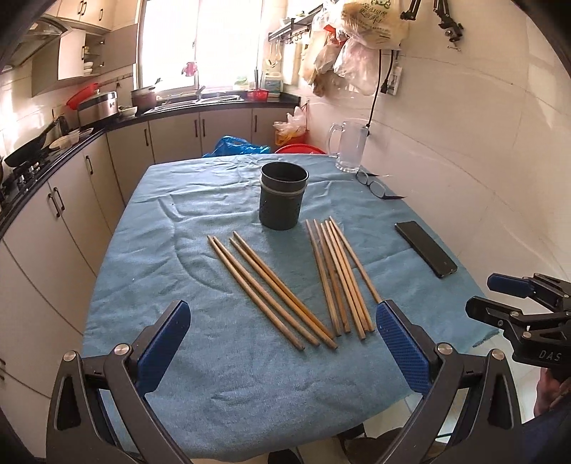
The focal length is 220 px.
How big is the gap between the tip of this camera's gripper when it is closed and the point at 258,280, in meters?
0.180

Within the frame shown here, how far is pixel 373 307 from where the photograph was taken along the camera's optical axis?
0.284 meters

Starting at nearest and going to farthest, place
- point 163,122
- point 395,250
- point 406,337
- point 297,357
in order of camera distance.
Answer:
1. point 406,337
2. point 297,357
3. point 395,250
4. point 163,122

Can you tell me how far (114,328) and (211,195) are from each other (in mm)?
340

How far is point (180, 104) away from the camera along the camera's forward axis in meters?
1.362

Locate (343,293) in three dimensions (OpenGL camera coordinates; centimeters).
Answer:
(8.5, -7.9, -29.8)

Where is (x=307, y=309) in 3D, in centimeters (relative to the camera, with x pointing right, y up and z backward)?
(3.0, -9.2, -26.9)

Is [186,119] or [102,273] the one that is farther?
[186,119]

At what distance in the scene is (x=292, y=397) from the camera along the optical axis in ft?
0.601

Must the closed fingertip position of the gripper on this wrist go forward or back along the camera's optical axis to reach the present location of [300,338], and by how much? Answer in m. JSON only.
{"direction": "forward", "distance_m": 0.112}

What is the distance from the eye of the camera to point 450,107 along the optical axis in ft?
1.336

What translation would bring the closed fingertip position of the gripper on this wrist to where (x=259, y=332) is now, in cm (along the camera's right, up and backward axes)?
(-2.9, -7.9, -11.4)

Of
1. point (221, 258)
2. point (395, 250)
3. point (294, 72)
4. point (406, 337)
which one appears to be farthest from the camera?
point (294, 72)

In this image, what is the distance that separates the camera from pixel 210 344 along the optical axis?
22.4cm

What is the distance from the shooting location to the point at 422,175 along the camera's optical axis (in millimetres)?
587

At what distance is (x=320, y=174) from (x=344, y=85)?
632mm

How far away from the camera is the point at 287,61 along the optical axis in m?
1.323

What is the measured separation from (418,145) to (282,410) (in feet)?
2.498

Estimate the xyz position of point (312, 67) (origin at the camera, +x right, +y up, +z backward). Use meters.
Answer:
(0.151, 0.909, -0.903)

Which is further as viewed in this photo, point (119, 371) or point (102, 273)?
point (102, 273)

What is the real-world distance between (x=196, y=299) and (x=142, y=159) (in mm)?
1508

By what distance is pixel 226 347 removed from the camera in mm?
224

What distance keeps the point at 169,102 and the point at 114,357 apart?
6.806ft

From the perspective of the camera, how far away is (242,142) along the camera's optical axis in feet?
3.191

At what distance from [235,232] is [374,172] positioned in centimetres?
68.4

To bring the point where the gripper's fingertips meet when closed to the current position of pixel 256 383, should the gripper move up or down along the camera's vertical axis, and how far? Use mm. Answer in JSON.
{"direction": "down", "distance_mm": 119}

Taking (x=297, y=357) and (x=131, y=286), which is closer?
(x=297, y=357)
